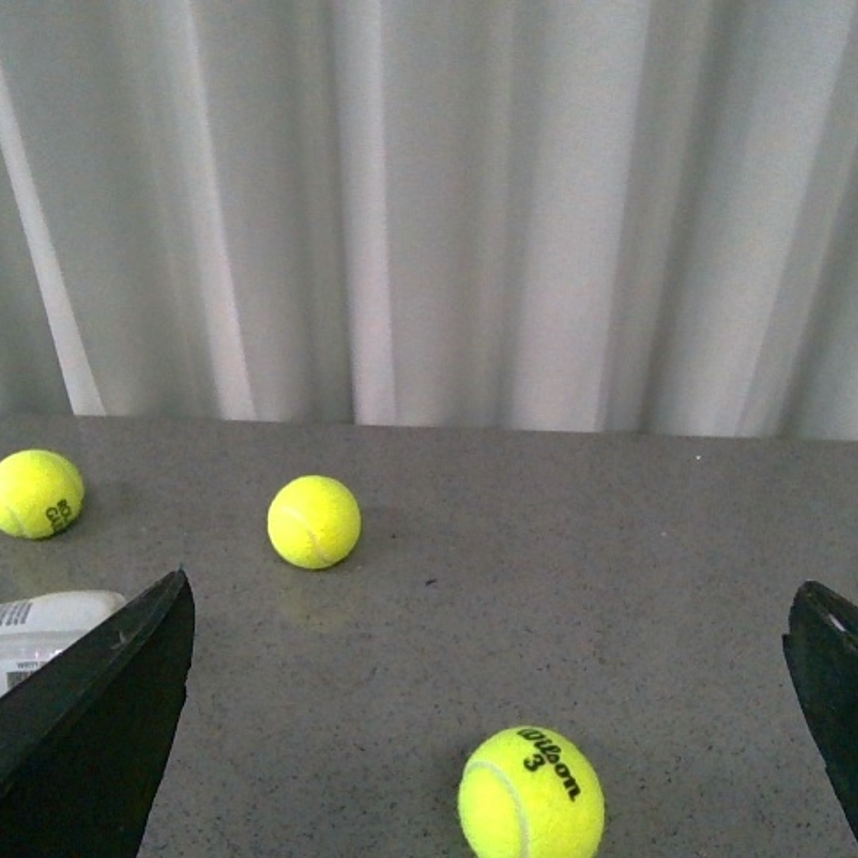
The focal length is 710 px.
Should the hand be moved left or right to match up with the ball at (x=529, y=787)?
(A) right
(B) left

A

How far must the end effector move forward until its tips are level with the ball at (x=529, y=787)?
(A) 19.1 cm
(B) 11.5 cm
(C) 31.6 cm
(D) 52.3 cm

B

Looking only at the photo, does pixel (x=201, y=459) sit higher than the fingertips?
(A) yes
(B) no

A

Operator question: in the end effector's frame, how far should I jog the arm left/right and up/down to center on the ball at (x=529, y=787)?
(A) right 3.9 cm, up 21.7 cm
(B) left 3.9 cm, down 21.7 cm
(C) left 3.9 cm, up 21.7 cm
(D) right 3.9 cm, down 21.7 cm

D

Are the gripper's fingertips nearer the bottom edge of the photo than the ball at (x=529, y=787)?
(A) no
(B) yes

A

